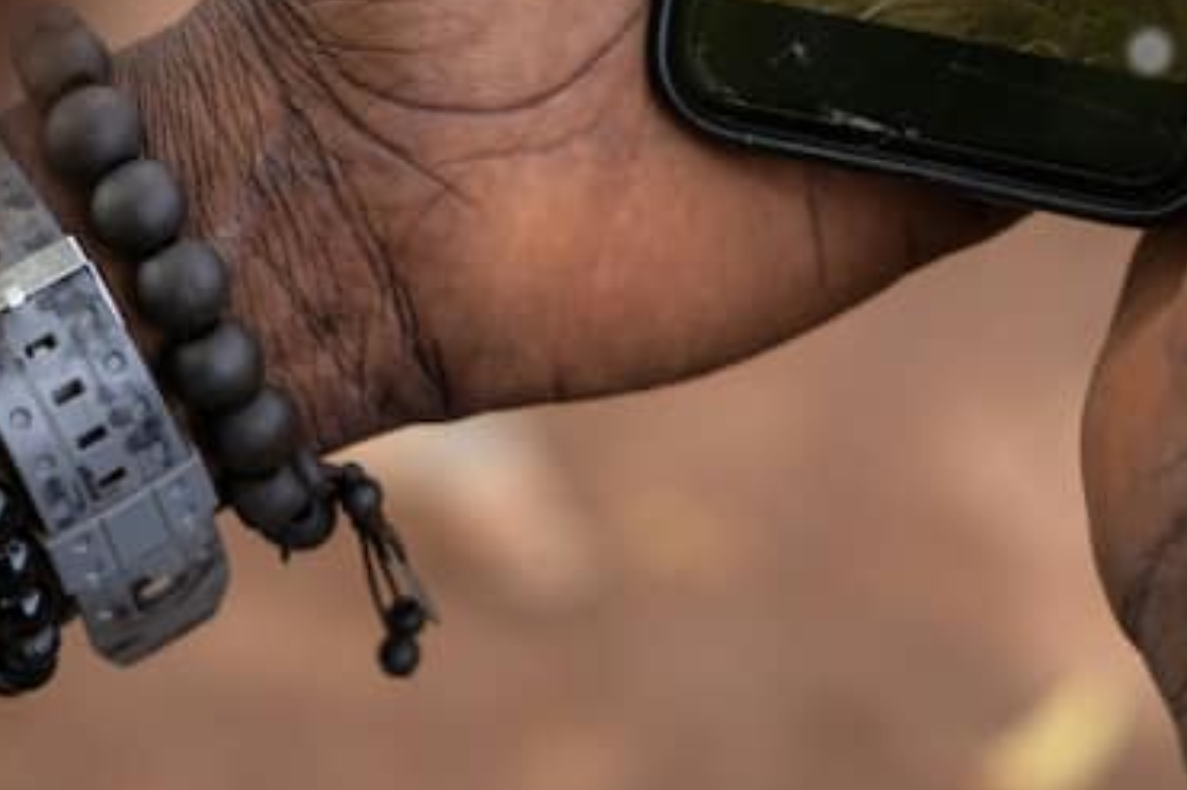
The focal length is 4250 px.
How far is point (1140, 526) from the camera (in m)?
0.509
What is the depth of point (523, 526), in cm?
70.9
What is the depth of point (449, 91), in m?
0.546
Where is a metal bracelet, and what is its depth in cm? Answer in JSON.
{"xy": [65, 401], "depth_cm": 51.9}
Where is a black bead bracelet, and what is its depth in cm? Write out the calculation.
Pixel: (206, 327)
Edges: (27, 27), (411, 673)
Size in pixels = sqrt((411 - 27)**2 + (673 - 27)**2) = 752 px
Real size ~ 9.4 cm
Depth = focal length * real size / size in pixels = 4250 * 9.4 / 752 = 53.1 cm
